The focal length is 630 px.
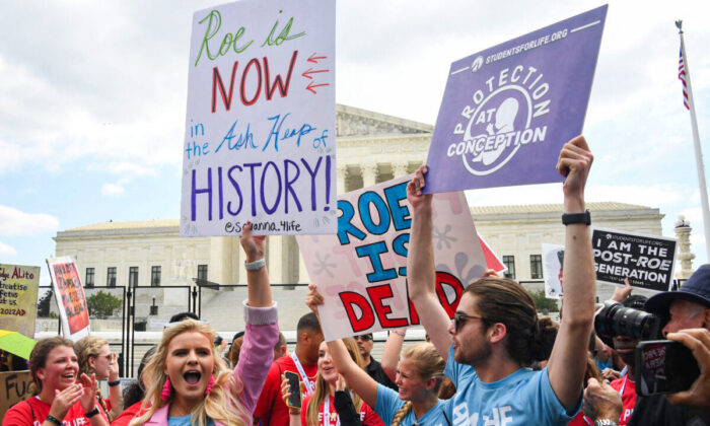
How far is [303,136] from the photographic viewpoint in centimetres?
319

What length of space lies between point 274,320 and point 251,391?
334 millimetres

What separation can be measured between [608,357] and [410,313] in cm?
248

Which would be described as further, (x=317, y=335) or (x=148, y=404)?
(x=317, y=335)

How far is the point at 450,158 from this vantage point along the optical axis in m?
2.89

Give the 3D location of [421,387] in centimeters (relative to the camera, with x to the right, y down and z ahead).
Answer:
(34, 91, 328)

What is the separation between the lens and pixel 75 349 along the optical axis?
179 inches

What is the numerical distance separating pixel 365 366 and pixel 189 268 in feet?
174

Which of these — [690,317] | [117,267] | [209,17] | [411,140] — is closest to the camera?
[690,317]

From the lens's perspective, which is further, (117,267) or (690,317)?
(117,267)

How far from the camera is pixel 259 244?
3.06 metres

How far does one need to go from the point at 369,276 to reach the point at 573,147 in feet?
6.30

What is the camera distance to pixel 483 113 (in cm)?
281

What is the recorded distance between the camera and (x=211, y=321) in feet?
107

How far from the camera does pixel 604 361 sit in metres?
5.55

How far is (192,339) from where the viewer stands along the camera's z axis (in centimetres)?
283

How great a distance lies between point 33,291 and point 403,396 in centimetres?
654

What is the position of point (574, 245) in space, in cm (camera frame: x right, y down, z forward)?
(71, 11, 204)

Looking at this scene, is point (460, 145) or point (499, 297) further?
point (460, 145)

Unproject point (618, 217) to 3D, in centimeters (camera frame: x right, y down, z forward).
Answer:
(2387, 41, 5750)

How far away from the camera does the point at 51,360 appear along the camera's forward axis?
12.8ft

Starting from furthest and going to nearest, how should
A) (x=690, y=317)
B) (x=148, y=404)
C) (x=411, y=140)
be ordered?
(x=411, y=140)
(x=148, y=404)
(x=690, y=317)

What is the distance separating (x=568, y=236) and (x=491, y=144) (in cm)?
76
